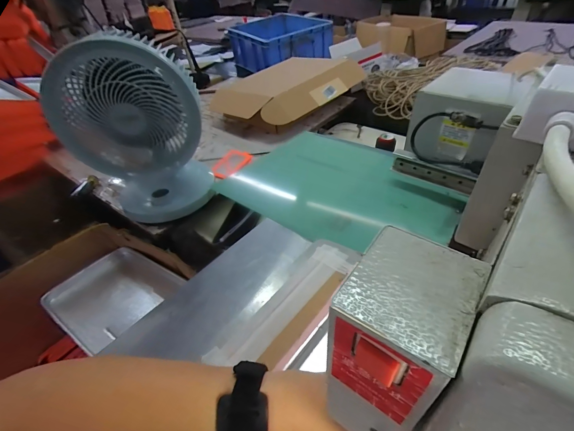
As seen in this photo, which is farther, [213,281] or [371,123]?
[371,123]

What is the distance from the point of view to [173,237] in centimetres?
60.6

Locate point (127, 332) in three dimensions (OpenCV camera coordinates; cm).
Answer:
(-19.5, 14.3, 36.7)

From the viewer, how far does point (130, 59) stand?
432 mm

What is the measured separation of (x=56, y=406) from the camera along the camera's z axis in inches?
8.10

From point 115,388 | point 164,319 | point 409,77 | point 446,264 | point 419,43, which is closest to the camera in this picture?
point 446,264

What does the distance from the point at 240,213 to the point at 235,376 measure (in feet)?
1.468

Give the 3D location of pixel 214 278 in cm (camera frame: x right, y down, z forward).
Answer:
(-10.1, 8.8, 41.9)

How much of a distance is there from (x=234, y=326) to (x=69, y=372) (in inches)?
7.26

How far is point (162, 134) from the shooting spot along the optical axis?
1.762 feet

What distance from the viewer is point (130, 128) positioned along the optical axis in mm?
523

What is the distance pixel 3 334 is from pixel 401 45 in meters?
2.572

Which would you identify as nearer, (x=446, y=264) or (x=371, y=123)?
(x=446, y=264)

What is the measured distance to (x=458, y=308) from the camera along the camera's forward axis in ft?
0.340

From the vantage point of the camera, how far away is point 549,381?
0.238 ft

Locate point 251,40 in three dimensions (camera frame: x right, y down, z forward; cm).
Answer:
(-15.0, -74.8, 128.3)

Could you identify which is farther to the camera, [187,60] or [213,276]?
[187,60]

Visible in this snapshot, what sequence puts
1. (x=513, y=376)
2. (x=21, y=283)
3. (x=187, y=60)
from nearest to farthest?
(x=513, y=376) → (x=21, y=283) → (x=187, y=60)

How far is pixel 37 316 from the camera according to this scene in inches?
24.62

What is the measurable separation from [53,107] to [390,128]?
919 mm

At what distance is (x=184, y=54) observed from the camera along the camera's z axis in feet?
4.489

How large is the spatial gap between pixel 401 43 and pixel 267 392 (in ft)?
8.280
